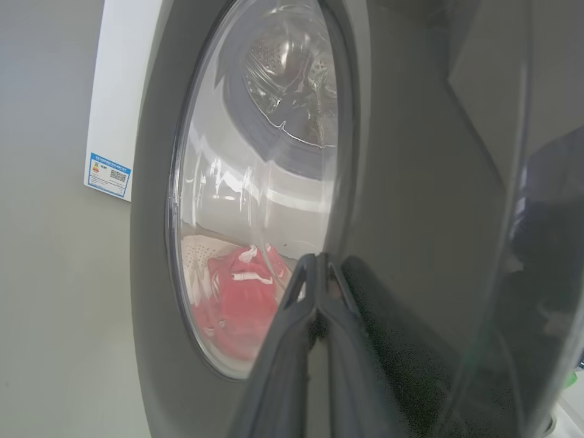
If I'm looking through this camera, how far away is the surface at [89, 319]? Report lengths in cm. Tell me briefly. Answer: From the viewpoint of this photo, the surface at [89, 319] is 57.0cm away.
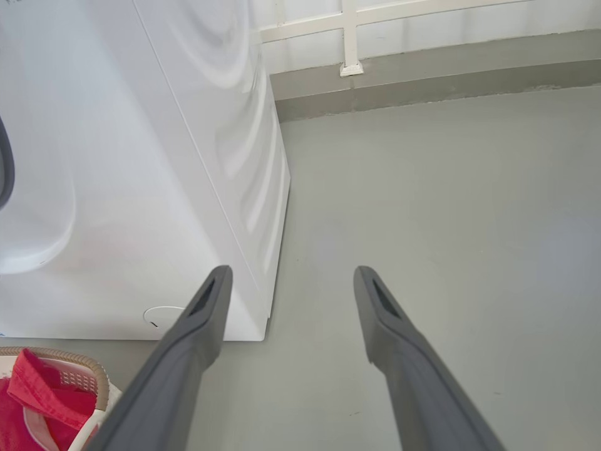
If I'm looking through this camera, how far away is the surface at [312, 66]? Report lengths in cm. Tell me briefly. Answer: From the viewpoint of this photo, the surface at [312, 66] is 103.8cm away.
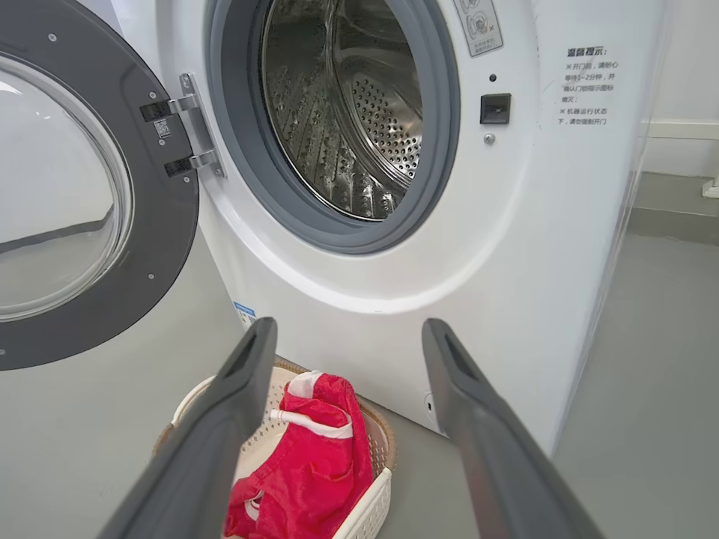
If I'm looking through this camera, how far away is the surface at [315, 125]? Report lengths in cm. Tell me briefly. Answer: From the viewpoint of this photo, the surface at [315, 125] is 64.2cm away.
